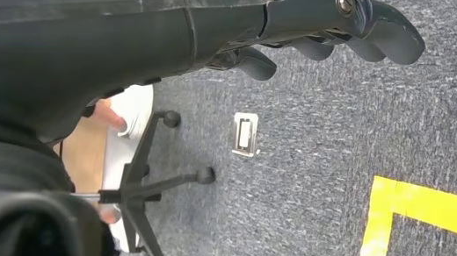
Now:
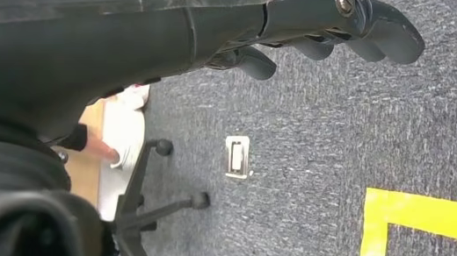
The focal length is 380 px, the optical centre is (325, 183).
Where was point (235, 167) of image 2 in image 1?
[243, 144]
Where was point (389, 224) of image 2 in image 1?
[395, 214]
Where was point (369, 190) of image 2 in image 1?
[377, 179]
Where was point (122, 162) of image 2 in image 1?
[129, 131]
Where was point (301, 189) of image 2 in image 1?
[308, 172]
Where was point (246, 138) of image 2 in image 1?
[255, 116]
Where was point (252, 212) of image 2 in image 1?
[257, 191]
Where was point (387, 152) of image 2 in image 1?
[397, 141]
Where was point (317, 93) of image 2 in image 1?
[330, 75]
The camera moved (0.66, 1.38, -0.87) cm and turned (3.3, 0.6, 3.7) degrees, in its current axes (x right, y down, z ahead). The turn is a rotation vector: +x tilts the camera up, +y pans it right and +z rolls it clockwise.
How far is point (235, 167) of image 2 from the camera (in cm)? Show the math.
Same point in image 1: (243, 144)
Lens distortion: small
Corrected for the turn = (243, 144) rotated by (-3.3, -0.6, -3.7) degrees = (238, 171)
Parallax in y = 171 - 167 = 4 px, too small to triangulate
Estimated depth ≈ 116.6 cm
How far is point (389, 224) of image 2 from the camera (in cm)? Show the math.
Same point in image 1: (395, 214)
Lens distortion: small
Corrected for the turn = (395, 214) rotated by (-3.3, -0.6, -3.7) degrees = (394, 232)
Parallax in y = 232 - 224 = 8 px, too small to triangulate
Estimated depth ≈ 76.2 cm
